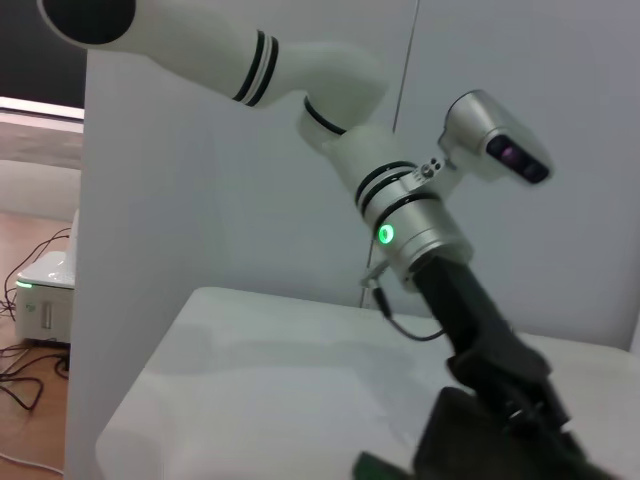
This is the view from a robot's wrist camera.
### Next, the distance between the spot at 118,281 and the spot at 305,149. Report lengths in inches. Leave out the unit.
11.8

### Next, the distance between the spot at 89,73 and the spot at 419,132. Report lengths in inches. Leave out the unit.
15.8

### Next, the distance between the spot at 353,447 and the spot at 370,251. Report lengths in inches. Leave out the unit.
13.9

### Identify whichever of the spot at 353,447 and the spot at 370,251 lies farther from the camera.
spot at 370,251

